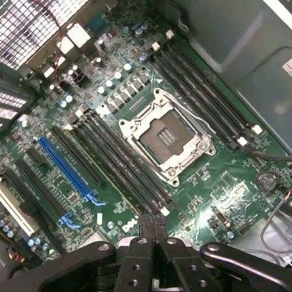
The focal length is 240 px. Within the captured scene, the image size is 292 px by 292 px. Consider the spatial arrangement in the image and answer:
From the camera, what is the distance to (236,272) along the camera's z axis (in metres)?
0.090

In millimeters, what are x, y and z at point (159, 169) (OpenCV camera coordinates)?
(16, 29, 285)

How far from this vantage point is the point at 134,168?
0.947 ft

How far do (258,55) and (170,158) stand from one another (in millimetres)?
139

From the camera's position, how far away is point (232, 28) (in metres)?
0.204

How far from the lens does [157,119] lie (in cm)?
28.4

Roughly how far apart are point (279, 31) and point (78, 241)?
29.3 centimetres

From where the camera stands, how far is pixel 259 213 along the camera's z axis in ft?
0.921

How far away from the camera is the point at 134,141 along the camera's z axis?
11.37 inches

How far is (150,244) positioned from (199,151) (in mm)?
191

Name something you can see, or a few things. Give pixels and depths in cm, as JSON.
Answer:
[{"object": "empty processor socket", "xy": [165, 141], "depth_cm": 28.6}]

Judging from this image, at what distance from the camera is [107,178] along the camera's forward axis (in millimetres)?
290

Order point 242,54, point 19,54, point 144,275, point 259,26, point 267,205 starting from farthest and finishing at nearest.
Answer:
point 267,205
point 19,54
point 242,54
point 259,26
point 144,275

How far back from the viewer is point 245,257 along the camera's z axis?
0.306 ft

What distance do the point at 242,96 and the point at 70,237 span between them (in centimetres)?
26.7

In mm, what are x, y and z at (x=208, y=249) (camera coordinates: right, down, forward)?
(26, 43, 100)

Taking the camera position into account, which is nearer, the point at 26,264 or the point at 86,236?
the point at 26,264

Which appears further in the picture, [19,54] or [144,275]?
[19,54]
